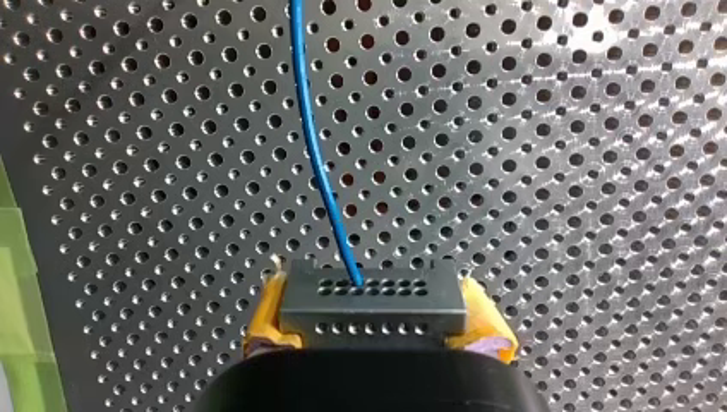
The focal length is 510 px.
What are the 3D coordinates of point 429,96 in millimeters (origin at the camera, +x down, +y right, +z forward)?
(-73, 38, 307)

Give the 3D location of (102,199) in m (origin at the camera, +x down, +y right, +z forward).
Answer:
(-0.013, -0.170, 0.335)

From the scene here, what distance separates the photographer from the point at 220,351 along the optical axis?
1.193 ft

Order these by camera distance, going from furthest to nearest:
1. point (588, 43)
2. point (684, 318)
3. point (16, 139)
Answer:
point (684, 318) → point (16, 139) → point (588, 43)

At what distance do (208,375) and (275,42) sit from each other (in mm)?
232

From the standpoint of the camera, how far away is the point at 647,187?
1.054 ft

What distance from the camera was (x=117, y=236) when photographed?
1.110 feet

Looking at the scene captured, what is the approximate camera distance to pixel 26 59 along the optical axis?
1.002 feet

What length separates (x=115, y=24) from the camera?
0.299m

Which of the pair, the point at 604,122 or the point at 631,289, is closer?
the point at 604,122

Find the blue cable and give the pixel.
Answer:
[316,155]

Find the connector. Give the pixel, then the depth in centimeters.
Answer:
[374,297], 11.2 centimeters

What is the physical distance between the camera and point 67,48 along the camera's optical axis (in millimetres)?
303

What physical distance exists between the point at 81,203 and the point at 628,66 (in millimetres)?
344

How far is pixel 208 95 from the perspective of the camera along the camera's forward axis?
31.4cm

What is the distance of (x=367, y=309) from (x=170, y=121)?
0.821ft

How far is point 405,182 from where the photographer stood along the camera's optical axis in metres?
0.323

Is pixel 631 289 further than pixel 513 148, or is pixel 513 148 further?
pixel 631 289

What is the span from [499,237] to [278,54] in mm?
177
